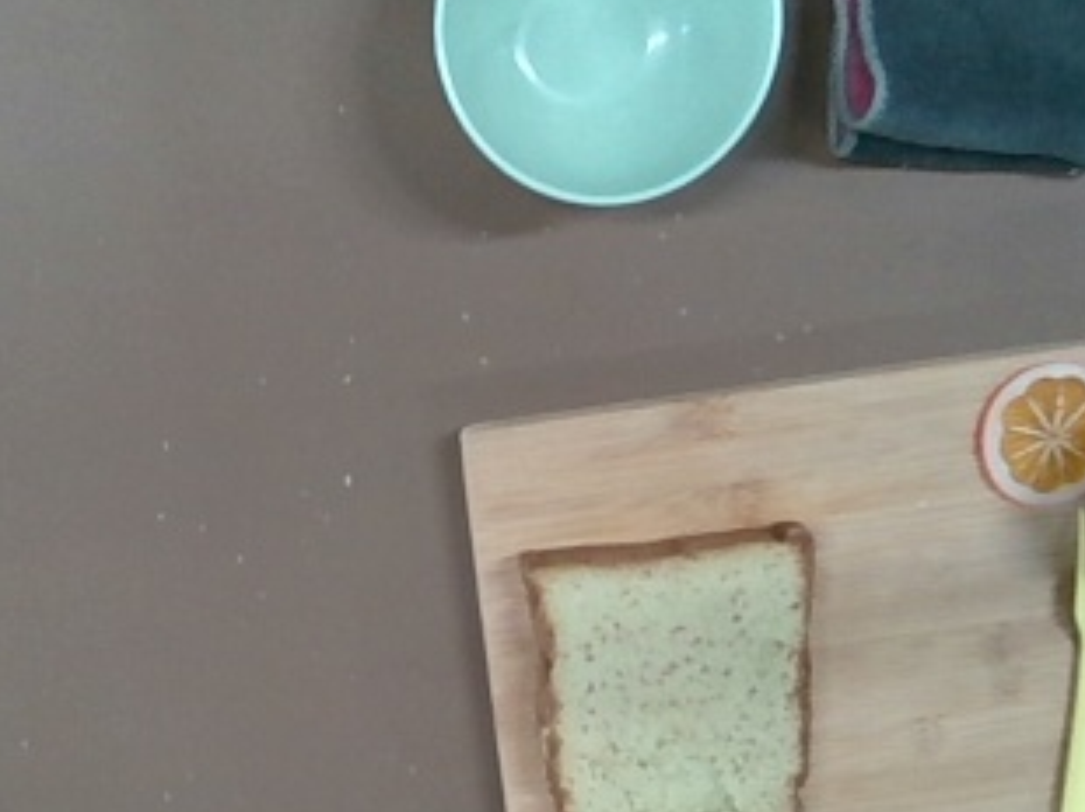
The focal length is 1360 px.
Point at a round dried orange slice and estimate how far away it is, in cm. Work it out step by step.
Position in the image: (1051, 421)
Opposite edges: (1016, 498), (1080, 369)
Size in the image = sqrt((1080 - 1016)^2 + (498 - 369)^2) = 144 px
True size ≈ 5.6 cm
Depth = focal length * true size / size in the image = 1360 * 5.6 / 144 = 52.9 cm
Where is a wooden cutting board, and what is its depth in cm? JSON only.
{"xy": [943, 586], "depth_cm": 55.2}
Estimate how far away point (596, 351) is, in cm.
53.9
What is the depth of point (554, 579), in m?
0.532
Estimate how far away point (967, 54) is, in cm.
49.3
